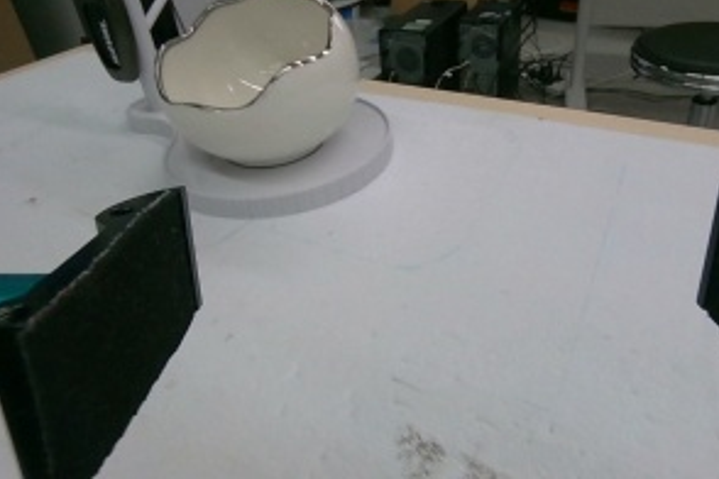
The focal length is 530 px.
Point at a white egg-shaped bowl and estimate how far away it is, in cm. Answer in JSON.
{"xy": [270, 47], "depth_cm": 39.7}
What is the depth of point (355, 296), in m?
0.271
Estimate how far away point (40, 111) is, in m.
0.519
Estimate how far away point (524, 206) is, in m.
0.326
